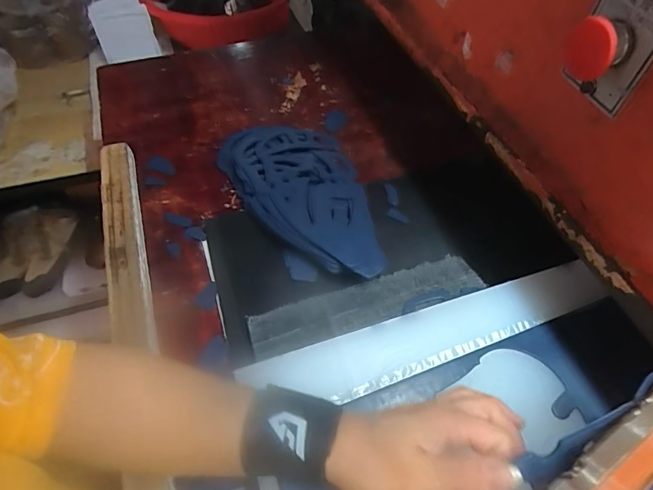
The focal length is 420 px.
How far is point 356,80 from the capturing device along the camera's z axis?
64.6 cm

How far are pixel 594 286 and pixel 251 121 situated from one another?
1.556 feet

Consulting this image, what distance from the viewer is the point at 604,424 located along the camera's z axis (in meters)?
0.229

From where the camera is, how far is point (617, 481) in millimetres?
205

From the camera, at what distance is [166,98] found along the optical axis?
0.609 meters

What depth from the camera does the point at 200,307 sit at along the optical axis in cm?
43.1

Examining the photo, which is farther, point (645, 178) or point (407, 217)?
point (407, 217)

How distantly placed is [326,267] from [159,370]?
0.650ft

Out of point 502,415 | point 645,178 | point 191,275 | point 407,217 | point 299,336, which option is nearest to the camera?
point 502,415

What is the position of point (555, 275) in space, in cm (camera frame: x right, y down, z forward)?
(22.4, 3.0, 41.1)

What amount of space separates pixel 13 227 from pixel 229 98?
0.879 m

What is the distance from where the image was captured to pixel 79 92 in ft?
3.079

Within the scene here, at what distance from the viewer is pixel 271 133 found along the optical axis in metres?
0.551

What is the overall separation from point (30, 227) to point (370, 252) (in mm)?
1112

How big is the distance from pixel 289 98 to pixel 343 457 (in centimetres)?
53.2

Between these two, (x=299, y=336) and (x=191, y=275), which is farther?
(x=191, y=275)

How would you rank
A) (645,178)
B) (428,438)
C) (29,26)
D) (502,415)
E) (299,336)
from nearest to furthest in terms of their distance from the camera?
(428,438) → (502,415) → (645,178) → (299,336) → (29,26)

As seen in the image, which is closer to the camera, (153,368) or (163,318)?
(153,368)

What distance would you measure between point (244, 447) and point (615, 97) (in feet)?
1.151

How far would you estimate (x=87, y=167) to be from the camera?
2.736ft

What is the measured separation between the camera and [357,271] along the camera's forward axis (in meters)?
0.427

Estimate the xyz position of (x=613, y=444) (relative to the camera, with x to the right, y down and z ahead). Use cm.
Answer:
(14.8, 10.3, 21.6)

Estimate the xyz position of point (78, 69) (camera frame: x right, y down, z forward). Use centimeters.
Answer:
(-58.5, -41.4, 99.1)
